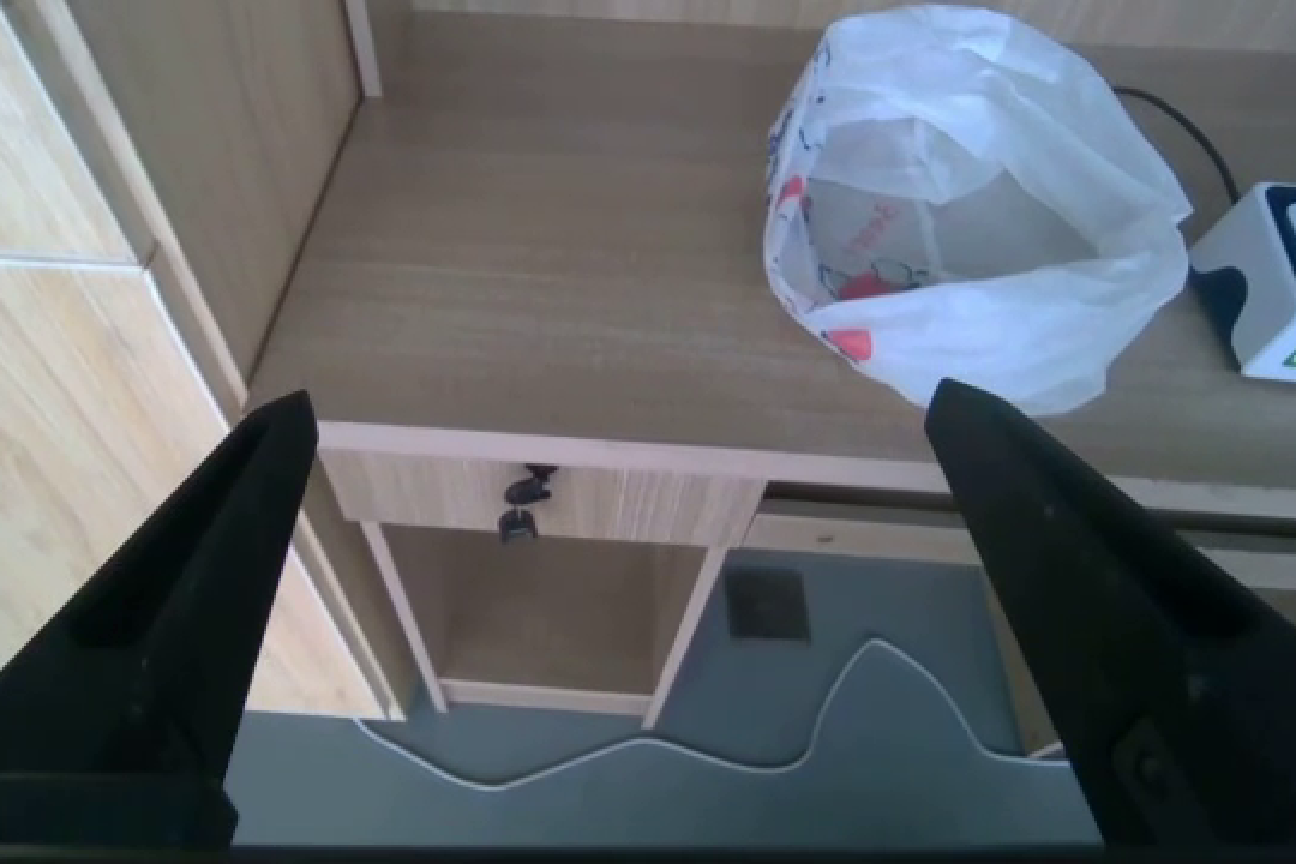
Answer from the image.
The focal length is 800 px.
If this photo were flipped left to right, which half would the bag near [968, 205] appear in, right or left?
A) left B) right
A
Measuring sideways from the bag near [968, 205], which edge of the frame, right or left, could a ruler reach only in the longest distance?
A) left B) right
A
